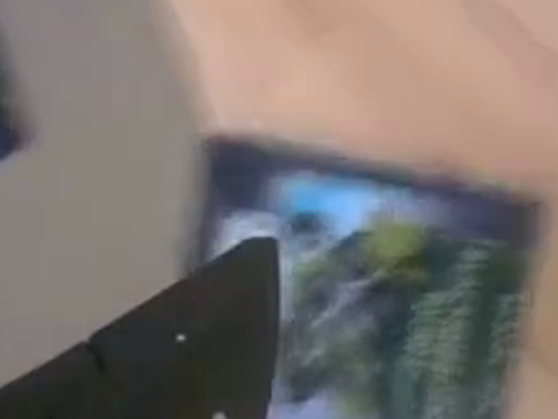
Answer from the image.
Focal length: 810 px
The distance from the camera to the point at [220, 120] is 191 millimeters.
The distance from the camera to the point at [300, 365] is 178 millimeters.
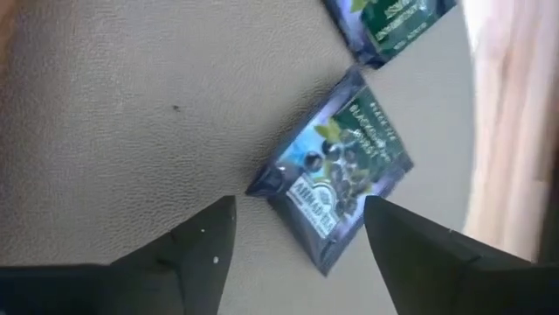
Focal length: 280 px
The distance from the camera to the point at [206, 104] is 113 millimeters.
The distance from the camera to the point at [320, 128] is 120 millimeters.
